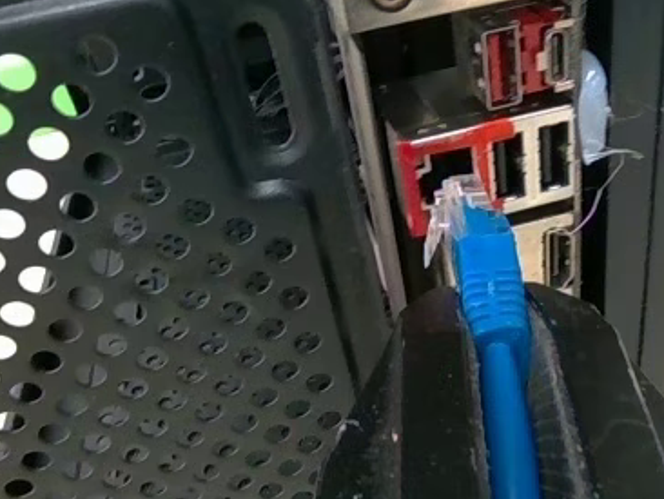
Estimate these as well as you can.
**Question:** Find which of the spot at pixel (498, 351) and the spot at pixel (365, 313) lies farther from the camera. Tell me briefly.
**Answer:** The spot at pixel (365, 313) is deeper.

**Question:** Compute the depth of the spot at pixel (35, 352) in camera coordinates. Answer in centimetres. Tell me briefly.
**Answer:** Roughly 13.2 cm.

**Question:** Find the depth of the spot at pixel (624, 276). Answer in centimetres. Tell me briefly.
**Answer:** 16.5 cm.

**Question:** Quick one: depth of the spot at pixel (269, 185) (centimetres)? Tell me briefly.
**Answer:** Looks like 12.3 cm.

